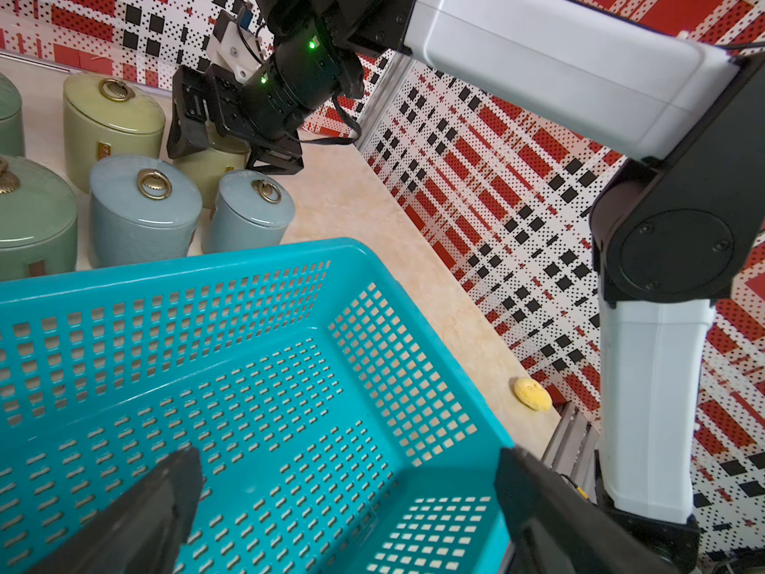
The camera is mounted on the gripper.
> From the tips of the fingers, how far is it to the turquoise basket @ <273, 357>?
about 25.2 centimeters
> In the wrist view, how should the gripper be shifted to sit in line with the pale green tea canister @ <114, 118>?
left 21.1 centimeters / up 8.1 centimeters
> What is the projected distance from the fingertips to the pale green tea canister @ <114, 118> along the approach direction?
about 26.2 centimeters
